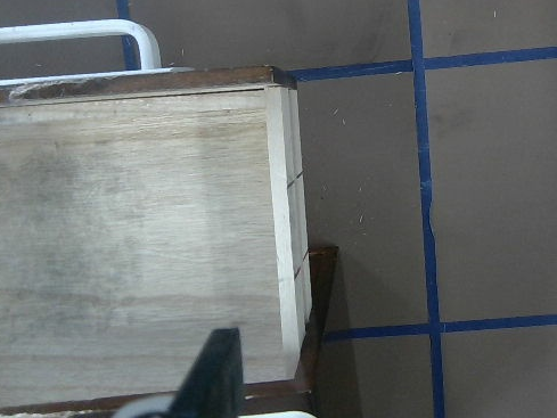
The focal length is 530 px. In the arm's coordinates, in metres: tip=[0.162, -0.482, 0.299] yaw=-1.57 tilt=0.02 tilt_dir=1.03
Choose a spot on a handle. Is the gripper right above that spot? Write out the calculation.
Handle: pixel (104, 27)
Going straight down, the gripper lands at: (382, 180)
Error right in the picture ~ -0.157 m
Error up in the picture ~ 0.115 m
Picture right, in the arm's axes = (cos(yaw), sin(yaw)) = (cos(-1.57), sin(-1.57)) = (0.001, -1.000)
Picture up, in the arm's axes = (-sin(yaw), cos(yaw)) = (1.000, 0.001)
Move = error right * picture right + error up * picture up = -0.157 * (0.001, -1.000) + 0.115 * (1.000, 0.001) = (0.115, 0.157) m
New position = tip + move = (0.162, -0.482) + (0.115, 0.157) = (0.277, -0.325) m
Distance to move = sqrt(0.115**2 + 0.157**2) = 0.195 m
Lined up (within 0.02 m)? 0.195 >= 0.02, so no
